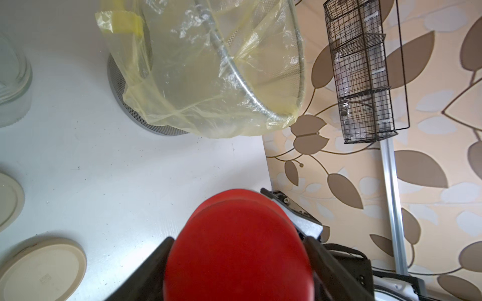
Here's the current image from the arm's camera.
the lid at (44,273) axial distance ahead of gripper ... 70 mm
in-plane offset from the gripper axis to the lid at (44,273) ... left: 265 mm, then down: 153 mm
